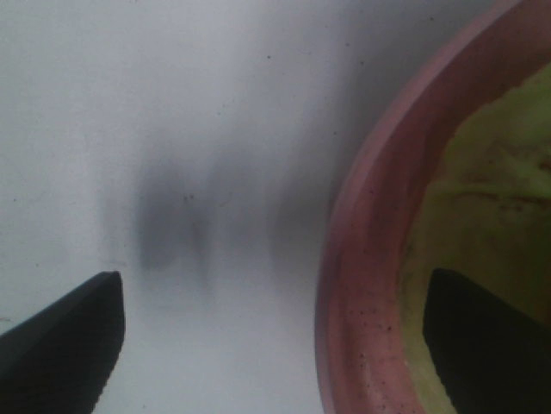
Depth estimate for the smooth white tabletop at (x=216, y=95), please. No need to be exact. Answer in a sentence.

It's 0.12 m away.

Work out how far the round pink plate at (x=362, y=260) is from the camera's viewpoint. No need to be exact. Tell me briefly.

Roughly 0.13 m.

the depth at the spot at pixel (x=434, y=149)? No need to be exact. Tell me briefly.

About 0.12 m.

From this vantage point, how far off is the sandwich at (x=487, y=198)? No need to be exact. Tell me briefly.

Roughly 0.12 m.

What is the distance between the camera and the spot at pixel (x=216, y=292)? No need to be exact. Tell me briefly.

0.14 m, roughly.

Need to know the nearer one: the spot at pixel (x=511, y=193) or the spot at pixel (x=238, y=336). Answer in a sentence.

That's the spot at pixel (x=511, y=193).

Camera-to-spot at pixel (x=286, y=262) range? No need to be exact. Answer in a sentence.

I'd say 0.14 m.

